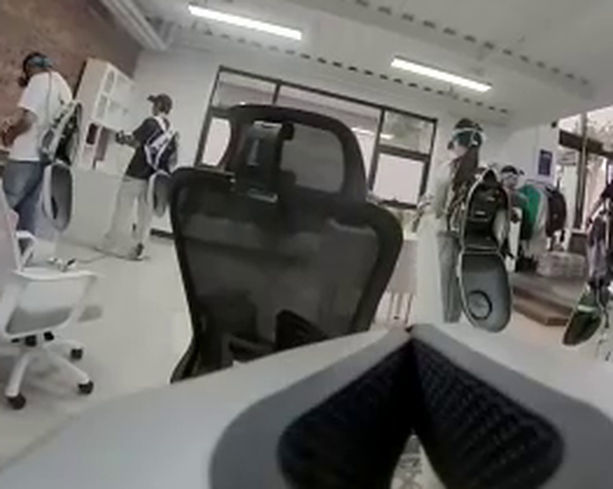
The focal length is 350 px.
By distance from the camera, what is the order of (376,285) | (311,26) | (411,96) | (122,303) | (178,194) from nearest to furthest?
(376,285) < (178,194) < (122,303) < (311,26) < (411,96)

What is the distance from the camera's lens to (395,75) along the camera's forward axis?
375.5 centimetres

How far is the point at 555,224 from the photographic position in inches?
124.32

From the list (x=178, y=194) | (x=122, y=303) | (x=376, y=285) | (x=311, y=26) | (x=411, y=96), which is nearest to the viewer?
(x=376, y=285)

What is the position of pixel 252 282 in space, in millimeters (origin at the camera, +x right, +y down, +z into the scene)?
(-109, 79, 745)

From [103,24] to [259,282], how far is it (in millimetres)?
3970

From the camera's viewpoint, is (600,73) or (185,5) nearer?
(600,73)

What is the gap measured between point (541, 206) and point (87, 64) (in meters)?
4.94

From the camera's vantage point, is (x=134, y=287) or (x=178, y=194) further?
(x=134, y=287)

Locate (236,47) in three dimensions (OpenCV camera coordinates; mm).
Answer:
(-942, -2325, 3881)

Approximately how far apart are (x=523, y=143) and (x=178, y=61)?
4.34 metres

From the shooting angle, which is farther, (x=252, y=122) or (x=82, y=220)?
(x=82, y=220)

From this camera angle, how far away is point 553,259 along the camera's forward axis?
9.747 feet

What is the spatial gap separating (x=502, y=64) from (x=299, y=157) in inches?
130.39

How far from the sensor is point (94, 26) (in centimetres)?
304.3

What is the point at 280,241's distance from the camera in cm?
67.5

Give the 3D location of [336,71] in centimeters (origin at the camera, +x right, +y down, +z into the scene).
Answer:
(30.6, -207.7, 388.4)

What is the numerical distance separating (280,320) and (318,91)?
12.216ft

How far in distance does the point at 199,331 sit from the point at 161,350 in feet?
3.71

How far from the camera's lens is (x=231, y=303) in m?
0.79

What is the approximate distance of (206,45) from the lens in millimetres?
3885

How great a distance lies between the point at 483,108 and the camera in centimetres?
376.5

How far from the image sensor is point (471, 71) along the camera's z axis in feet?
10.04
